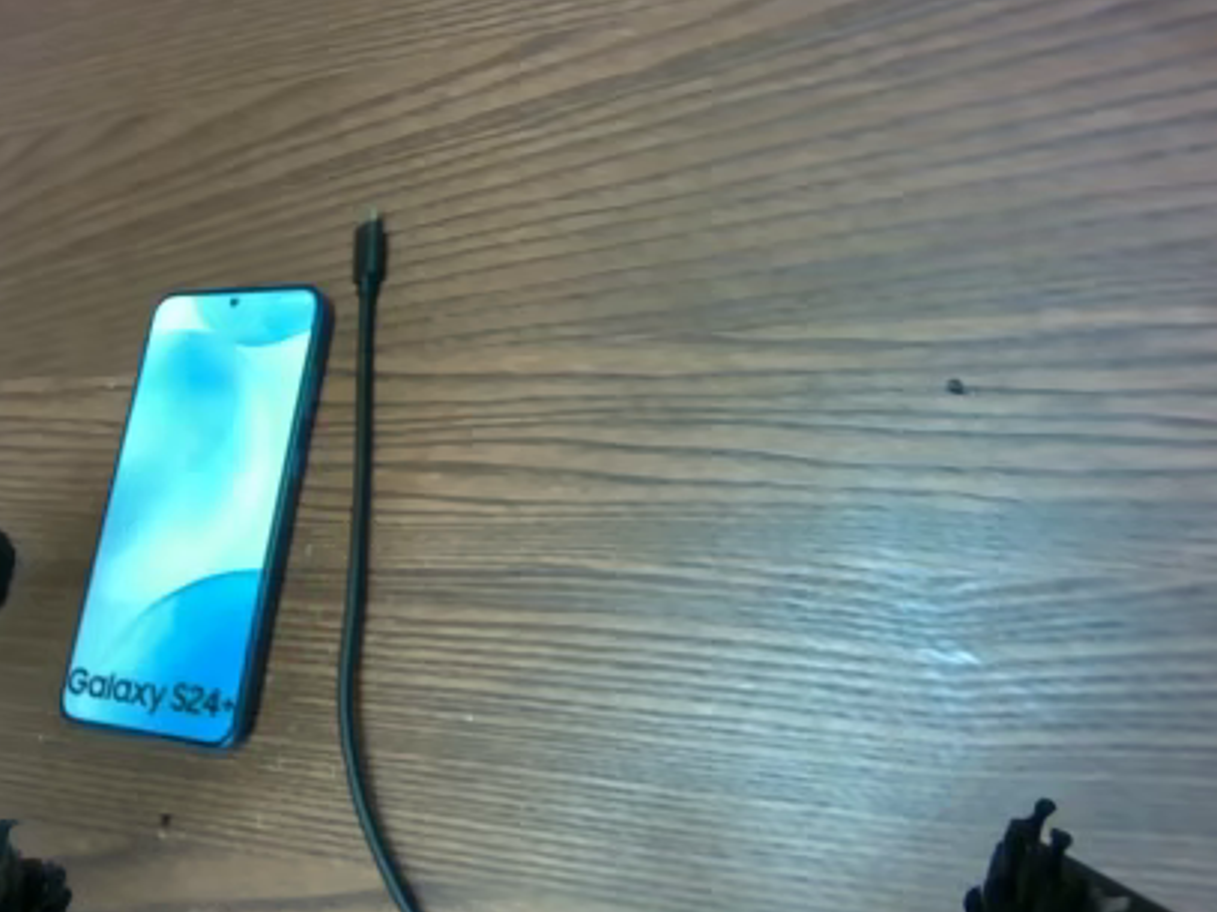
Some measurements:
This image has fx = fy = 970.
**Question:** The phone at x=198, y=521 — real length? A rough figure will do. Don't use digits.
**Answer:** Six inches.

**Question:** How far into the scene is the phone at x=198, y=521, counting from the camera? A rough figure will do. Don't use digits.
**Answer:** Thirteen inches.

